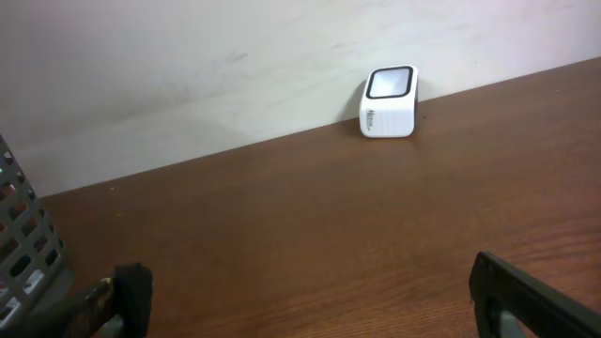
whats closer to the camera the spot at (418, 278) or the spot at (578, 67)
spot at (418, 278)

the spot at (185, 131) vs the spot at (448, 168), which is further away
spot at (185, 131)

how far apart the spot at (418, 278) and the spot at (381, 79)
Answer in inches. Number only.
14.9

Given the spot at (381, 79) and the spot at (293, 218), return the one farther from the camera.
spot at (381, 79)

